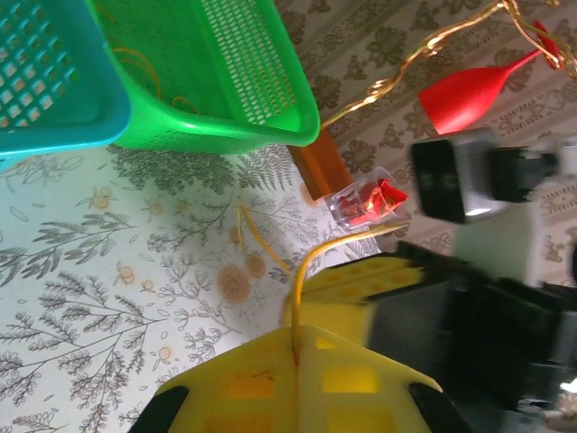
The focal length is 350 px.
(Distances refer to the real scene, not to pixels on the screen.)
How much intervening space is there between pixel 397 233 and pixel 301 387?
64.4 cm

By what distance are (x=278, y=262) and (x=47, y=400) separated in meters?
0.25

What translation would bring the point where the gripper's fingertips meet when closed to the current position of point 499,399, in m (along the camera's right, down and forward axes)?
(0.080, 0.037, 0.043)

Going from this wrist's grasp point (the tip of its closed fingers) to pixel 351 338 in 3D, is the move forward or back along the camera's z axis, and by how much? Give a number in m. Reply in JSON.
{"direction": "forward", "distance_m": 0.045}

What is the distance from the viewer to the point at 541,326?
0.13m

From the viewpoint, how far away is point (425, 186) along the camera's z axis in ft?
0.58

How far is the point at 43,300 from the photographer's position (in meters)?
0.22

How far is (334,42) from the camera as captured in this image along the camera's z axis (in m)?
0.64

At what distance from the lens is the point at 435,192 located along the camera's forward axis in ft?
0.56

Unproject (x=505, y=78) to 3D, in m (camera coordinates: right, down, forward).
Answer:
(0.300, -0.194, 0.488)

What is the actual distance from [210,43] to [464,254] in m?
0.43

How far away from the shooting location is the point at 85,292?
24.4 centimetres

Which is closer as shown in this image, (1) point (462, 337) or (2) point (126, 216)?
(1) point (462, 337)

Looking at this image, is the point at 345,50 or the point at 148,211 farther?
the point at 345,50

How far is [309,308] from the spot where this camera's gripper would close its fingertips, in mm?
54

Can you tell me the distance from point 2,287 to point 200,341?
145mm

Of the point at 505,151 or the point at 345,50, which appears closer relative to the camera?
the point at 505,151

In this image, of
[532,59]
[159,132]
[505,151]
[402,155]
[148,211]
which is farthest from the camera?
[402,155]

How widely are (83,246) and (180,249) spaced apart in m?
0.08

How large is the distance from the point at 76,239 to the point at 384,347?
22.8cm

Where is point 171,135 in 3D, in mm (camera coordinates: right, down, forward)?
(-101, -68, 294)

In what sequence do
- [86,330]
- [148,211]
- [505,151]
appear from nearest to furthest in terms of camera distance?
[505,151] < [86,330] < [148,211]

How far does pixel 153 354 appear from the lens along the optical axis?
10.35 inches

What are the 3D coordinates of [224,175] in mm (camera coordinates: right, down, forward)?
(-77, -47, 400)

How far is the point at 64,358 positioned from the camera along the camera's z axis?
0.22 meters

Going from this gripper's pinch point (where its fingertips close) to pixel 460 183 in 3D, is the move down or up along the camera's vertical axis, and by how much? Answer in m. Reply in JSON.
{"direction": "up", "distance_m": 0.049}

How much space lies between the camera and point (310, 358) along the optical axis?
0.07 m
